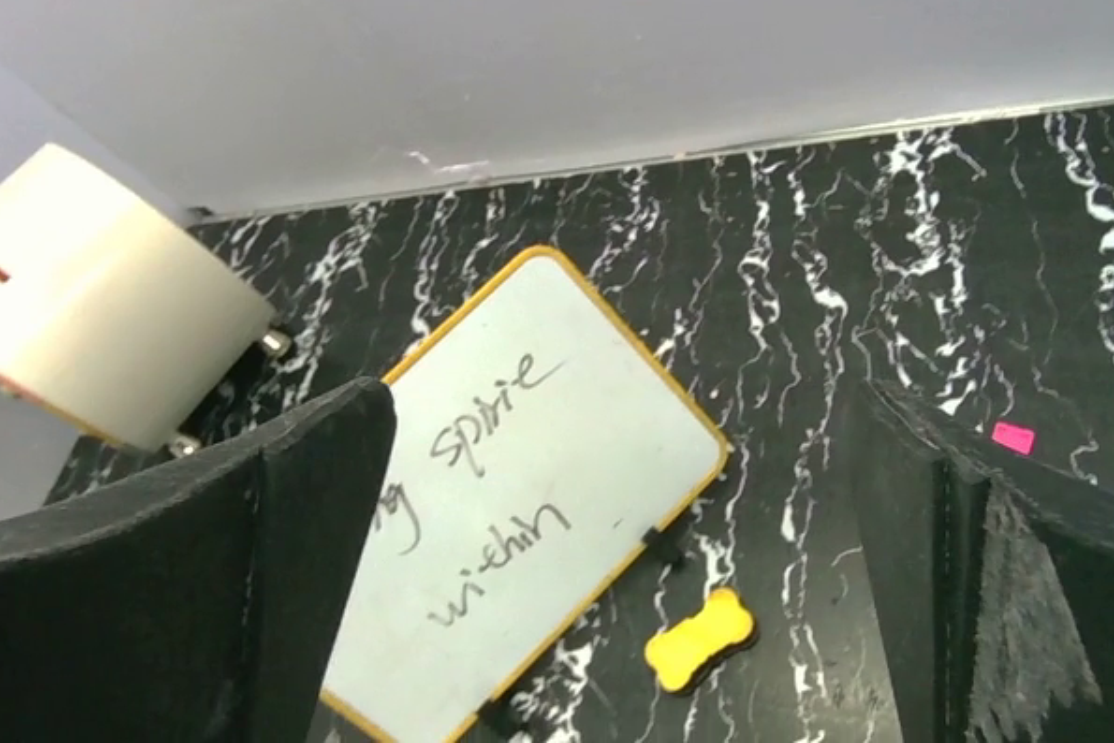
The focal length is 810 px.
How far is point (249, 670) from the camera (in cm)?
9.6
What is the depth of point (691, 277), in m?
0.711
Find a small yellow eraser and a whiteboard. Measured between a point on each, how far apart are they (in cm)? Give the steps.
Small yellow eraser: at (689, 644), depth ≈ 52.4 cm
Whiteboard: at (557, 453), depth ≈ 53.1 cm
Offset in the image plane ≈ 15.0 cm
Depth offset = 53.1 − 52.4 = 0.7 cm
Distance = √(offset in the image plane² + depth offset²) = √(15.0² + 0.7²) = 15.0 cm
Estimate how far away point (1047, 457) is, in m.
0.538
